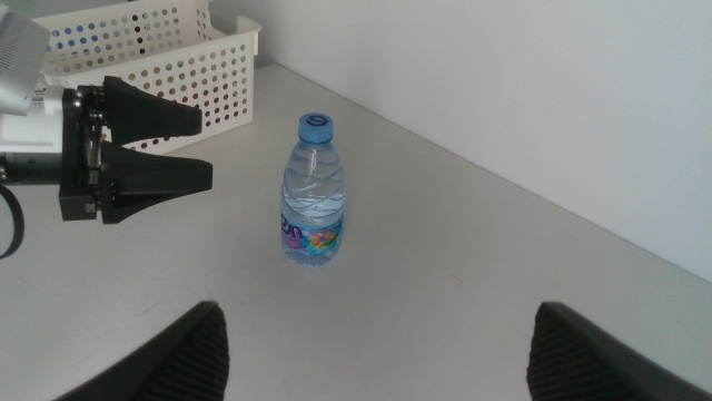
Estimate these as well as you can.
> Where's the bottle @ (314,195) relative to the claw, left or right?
Left.
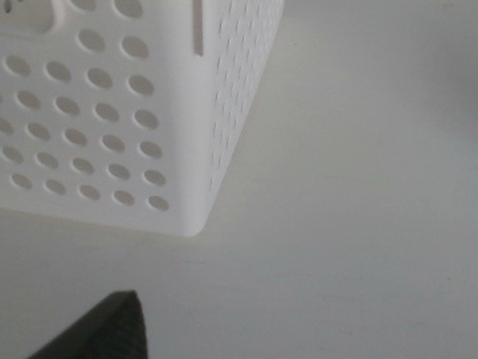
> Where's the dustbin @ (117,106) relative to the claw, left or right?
Left.
